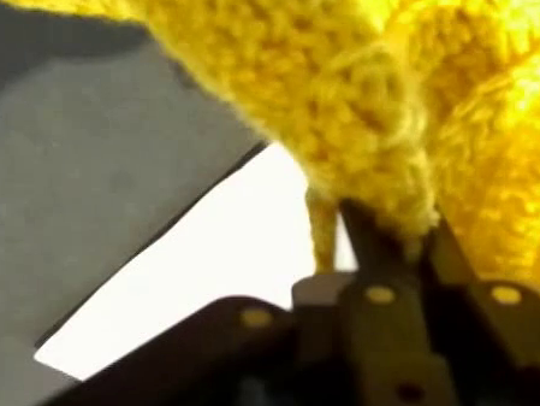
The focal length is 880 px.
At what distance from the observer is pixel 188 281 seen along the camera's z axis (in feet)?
1.15

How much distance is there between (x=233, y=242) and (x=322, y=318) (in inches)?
8.32

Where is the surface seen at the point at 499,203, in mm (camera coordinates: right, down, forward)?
(41, 0, 159)

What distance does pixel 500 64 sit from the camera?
160 mm

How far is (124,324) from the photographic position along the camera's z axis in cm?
35.8

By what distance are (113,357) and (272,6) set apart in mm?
252

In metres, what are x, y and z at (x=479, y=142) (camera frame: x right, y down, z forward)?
(0.037, -0.011, 0.157)

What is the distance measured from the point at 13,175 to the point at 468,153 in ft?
0.68

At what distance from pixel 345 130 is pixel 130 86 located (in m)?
0.17

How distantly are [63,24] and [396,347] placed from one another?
0.21 m

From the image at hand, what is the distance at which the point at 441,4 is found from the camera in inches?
6.10

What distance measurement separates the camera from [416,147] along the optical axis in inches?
5.72

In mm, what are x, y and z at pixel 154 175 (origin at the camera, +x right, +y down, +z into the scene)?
(-43, -10, 324)

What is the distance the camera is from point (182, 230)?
1.106 feet

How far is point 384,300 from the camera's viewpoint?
0.13 meters

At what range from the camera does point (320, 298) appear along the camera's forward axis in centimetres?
13.8

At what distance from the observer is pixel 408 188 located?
14.6 cm

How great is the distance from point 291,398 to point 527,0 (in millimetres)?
86
